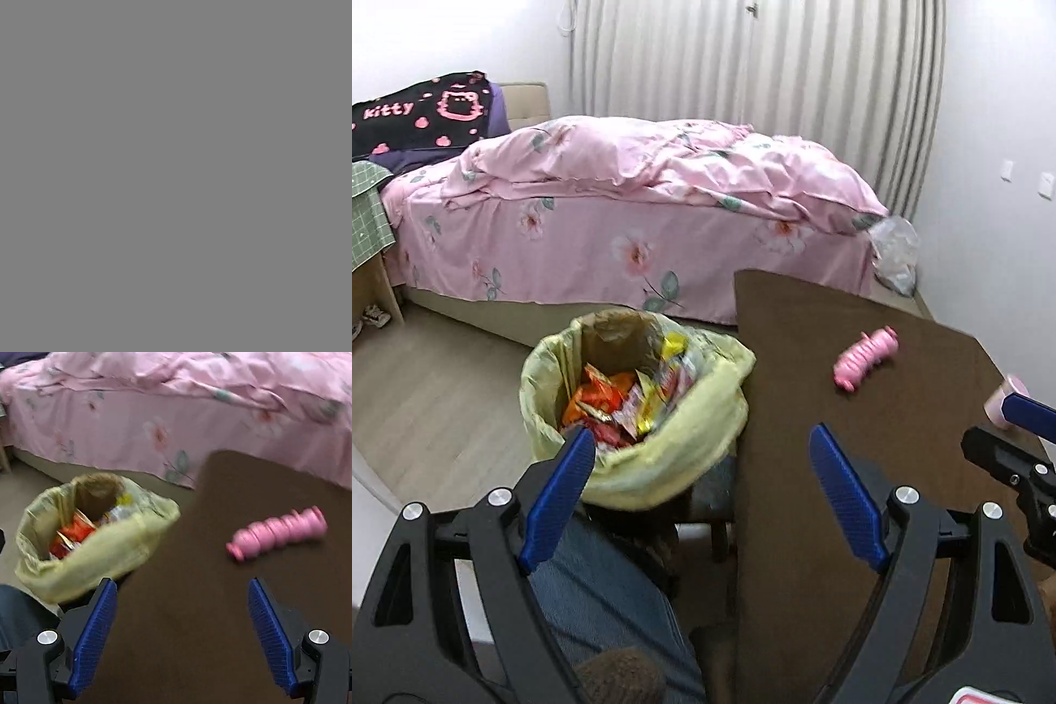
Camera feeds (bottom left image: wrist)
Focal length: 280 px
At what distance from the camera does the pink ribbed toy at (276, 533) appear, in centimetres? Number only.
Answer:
32.9
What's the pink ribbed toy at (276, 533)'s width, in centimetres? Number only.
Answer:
4.0
